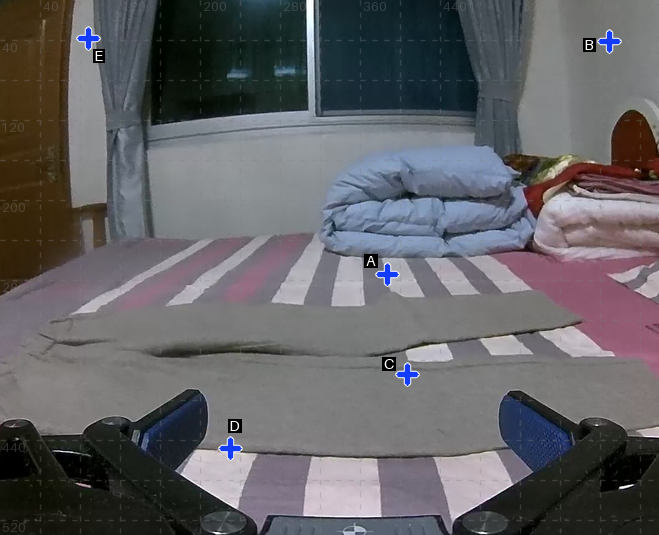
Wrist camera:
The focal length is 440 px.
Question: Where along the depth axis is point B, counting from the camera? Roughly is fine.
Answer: Roughly 139 centimetres from the viewpoint.

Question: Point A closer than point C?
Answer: No

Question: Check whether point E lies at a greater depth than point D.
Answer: Yes

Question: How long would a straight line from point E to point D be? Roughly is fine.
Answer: The distance is about 226 centimetres.

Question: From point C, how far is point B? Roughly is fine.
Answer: Around 174 centimetres.

